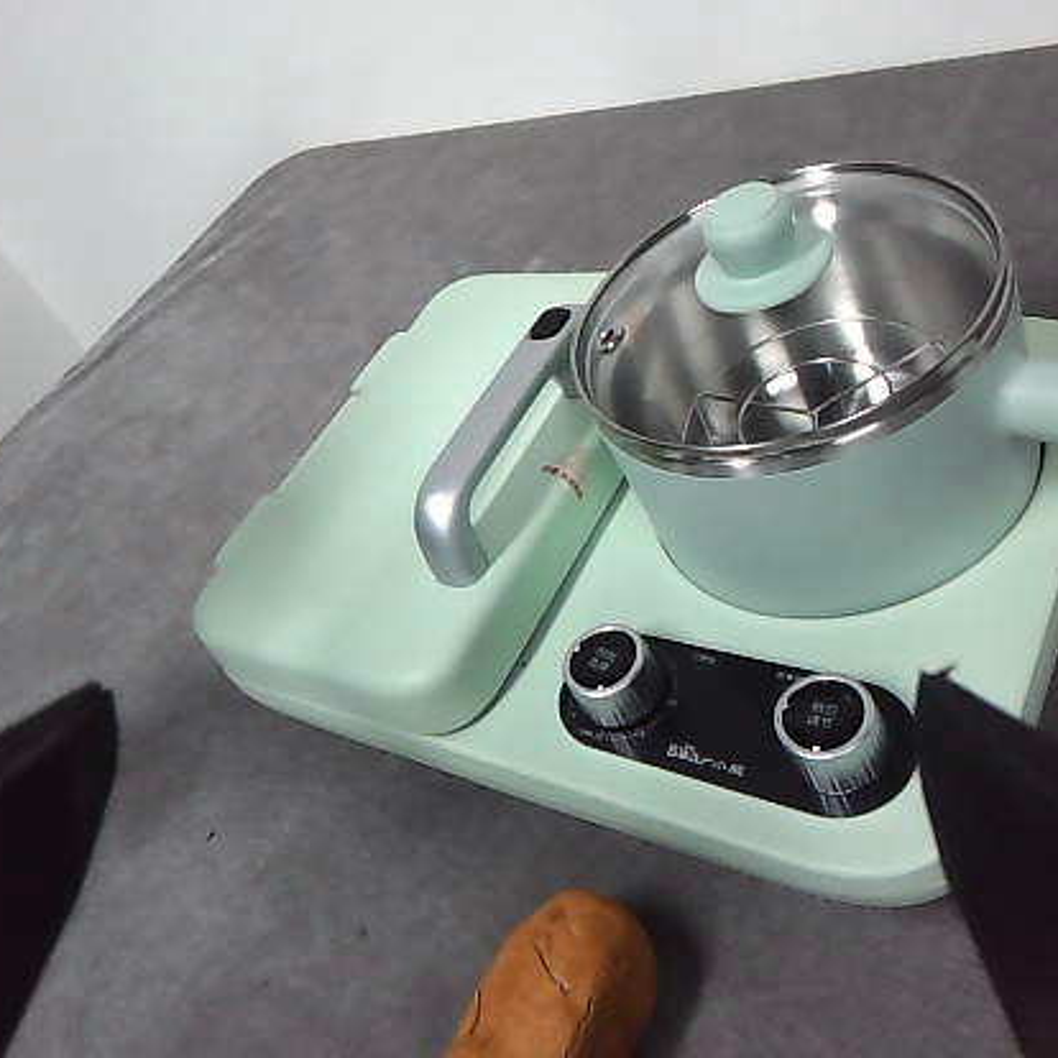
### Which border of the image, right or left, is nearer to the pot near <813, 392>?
right

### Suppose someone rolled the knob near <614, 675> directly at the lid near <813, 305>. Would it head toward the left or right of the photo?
right

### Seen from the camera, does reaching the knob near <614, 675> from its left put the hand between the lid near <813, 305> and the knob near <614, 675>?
no

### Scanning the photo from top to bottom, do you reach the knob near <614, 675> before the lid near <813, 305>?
no

